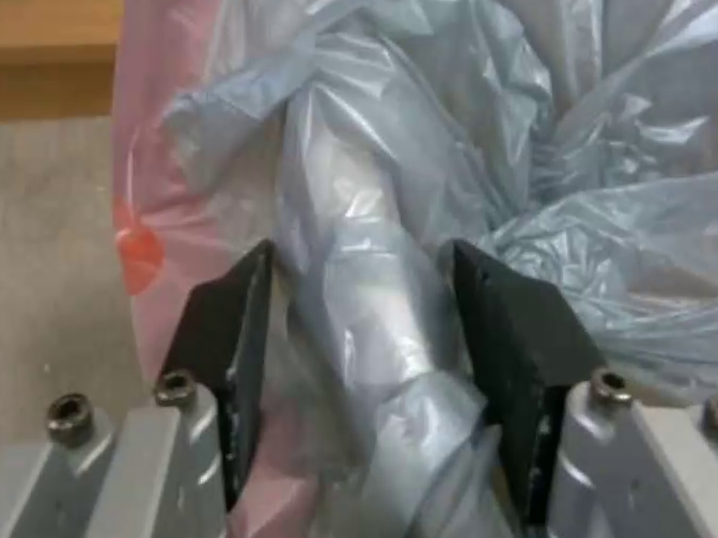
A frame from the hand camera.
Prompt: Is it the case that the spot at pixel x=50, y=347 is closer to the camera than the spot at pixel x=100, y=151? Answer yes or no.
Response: yes

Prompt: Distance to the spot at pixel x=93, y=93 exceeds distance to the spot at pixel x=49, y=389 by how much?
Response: Close to 8cm.

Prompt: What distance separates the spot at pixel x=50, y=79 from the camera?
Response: Its depth is about 40cm.

